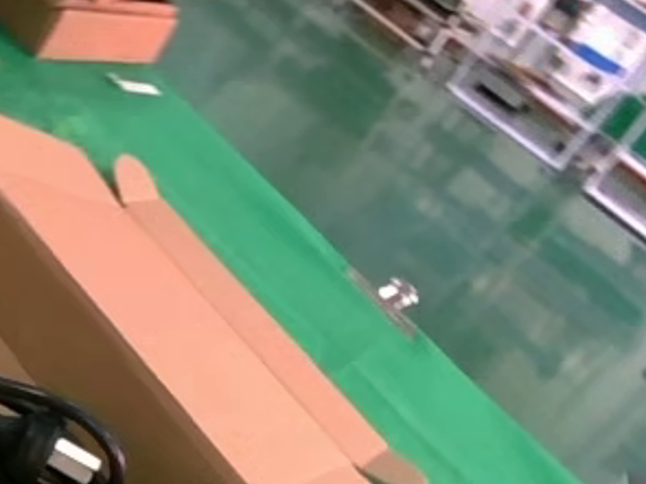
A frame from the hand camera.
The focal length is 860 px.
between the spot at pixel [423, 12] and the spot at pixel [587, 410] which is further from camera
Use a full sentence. In this photo, of the spot at pixel [423, 12] and the spot at pixel [587, 410], the more distant one is the spot at pixel [423, 12].
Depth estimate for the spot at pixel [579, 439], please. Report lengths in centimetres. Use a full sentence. The camera sees the spot at pixel [579, 439] at a depth of 237 cm.
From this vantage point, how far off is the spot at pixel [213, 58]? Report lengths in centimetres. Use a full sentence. From where the picture was taken, the spot at pixel [213, 58] is about 310 cm away.
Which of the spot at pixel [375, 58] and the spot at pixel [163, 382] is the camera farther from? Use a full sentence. As for the spot at pixel [375, 58] and the spot at pixel [163, 382], the farther away is the spot at pixel [375, 58].
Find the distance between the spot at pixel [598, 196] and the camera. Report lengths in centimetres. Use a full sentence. The spot at pixel [598, 196] is at a depth of 462 cm.
